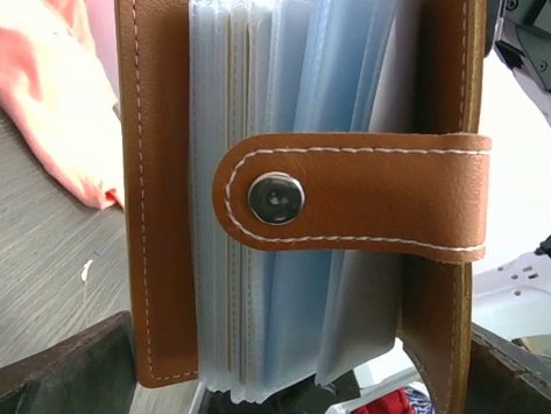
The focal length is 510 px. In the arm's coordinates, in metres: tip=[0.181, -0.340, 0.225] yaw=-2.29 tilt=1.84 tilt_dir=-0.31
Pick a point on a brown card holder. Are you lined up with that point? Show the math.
Brown card holder: at (391, 184)
Where the gripper would land if lowered vertically: below the picture
Offset right in the picture ~ -0.033 m
Offset up in the picture ~ -0.046 m (as if seen from straight overhead; perspective puts the point's pixel above the landing spot)
Picture right, in the arm's axes = (cos(yaw), sin(yaw)) = (cos(-2.29), sin(-2.29)) = (-0.659, -0.752)
Picture up, in the arm's axes = (-sin(yaw), cos(yaw)) = (0.752, -0.659)
Move = offset right * picture right + offset up * picture up = -0.033 * (-0.659, -0.752) + (-0.046) * (0.752, -0.659) = (-0.013, 0.055) m
Target = tip + move = (0.181, -0.340) + (-0.013, 0.055) = (0.168, -0.285) m
Length of the move = sqrt((-0.013)**2 + 0.055**2) = 0.057 m
Lined up (within 0.02 m)? 0.057 >= 0.02, so no
